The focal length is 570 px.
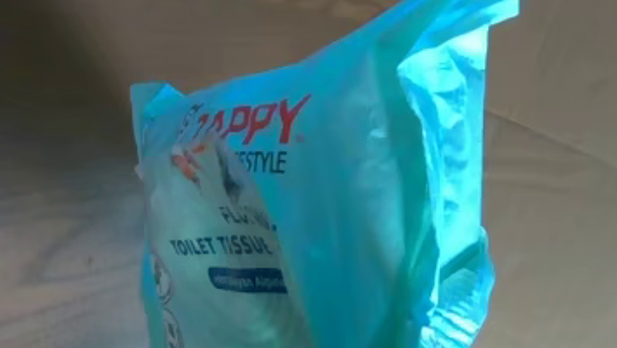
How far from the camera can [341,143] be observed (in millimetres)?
83

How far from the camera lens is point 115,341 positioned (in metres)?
0.516

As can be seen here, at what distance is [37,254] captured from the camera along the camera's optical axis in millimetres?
403

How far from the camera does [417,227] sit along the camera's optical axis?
0.251ft

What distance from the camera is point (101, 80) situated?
38.7 centimetres

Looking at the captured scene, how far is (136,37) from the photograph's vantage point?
39.8cm

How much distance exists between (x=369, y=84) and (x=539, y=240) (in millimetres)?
751

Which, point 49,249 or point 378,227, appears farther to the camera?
point 49,249

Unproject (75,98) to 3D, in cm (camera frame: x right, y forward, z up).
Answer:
(-14.4, 37.6, 4.6)

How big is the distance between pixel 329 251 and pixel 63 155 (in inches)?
13.61

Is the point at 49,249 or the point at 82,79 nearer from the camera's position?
the point at 82,79

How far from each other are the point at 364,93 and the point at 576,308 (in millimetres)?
778

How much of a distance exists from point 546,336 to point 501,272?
0.113 meters

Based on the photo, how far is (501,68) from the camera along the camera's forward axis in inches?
29.69

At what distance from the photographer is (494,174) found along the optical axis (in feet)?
2.558

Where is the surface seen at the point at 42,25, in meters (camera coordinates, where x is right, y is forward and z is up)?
(-0.146, 0.338, 0.082)

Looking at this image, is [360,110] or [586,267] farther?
[586,267]

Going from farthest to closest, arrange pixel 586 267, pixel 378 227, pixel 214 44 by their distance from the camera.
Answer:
pixel 586 267, pixel 214 44, pixel 378 227

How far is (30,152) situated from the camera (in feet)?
1.197

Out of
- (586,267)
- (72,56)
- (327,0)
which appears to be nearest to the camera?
(72,56)

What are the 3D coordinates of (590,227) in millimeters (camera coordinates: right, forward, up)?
(378, 717, -70)

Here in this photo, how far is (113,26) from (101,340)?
10.64 inches

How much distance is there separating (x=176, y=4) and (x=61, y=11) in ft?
0.290
